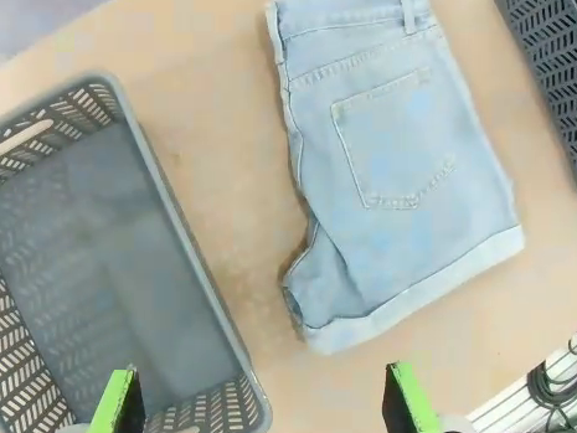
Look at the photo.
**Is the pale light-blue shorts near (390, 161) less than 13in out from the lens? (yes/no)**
No.

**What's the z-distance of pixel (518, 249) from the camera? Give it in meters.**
0.44m.

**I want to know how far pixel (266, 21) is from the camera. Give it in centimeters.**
43cm.

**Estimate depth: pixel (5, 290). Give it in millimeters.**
390mm.

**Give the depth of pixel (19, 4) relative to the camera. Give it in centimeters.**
119cm.

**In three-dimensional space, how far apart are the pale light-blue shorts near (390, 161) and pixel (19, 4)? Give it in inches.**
56in.

